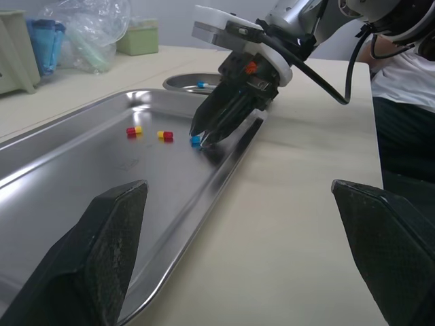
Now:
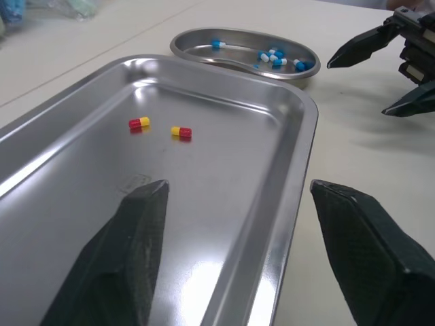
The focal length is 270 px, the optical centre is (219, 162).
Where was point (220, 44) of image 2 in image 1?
[204, 84]
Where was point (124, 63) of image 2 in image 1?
[127, 94]
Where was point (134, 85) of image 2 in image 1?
[133, 109]
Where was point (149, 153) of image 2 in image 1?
[139, 149]
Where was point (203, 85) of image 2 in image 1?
[186, 108]
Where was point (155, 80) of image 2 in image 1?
[149, 106]
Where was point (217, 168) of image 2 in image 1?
[189, 155]
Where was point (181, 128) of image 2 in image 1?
[165, 132]
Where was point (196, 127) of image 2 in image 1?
[177, 133]
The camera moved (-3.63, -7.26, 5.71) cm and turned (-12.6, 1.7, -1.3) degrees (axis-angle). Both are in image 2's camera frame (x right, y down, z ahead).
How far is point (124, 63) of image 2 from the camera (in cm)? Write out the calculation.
Match in image 1: (127, 94)
Lens distortion: small
Corrected for the turn = (127, 94) rotated by (12.6, -1.7, 1.3) degrees = (112, 22)
Parallax in y = 22 - 63 = -41 px
Pixels from centre = 22 - 162 = -140 px
Depth = (focal length * move down - pixels from centre * move ahead) / parallax = (270 * (-7.26) - (-140) * 5.71) / (-41) = (-1960.2 - (-799.4)) / (-41) = -1160.8 / (-41) = 28.3 cm
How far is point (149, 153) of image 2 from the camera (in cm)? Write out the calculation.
Match in image 1: (139, 149)
Lens distortion: small
Corrected for the turn = (139, 149) rotated by (12.6, -1.7, 1.3) degrees = (128, 85)
Parallax in y = 85 - 153 = -68 px
Pixels from centre = 85 - 162 = -77 px
Depth = (focal length * move down - pixels from centre * move ahead) / parallax = (270 * (-7.26) - (-77) * 5.71) / (-68) = (-1960.2 - (-439.67)) / (-68) = -1520.53 / (-68) = 22.4 cm
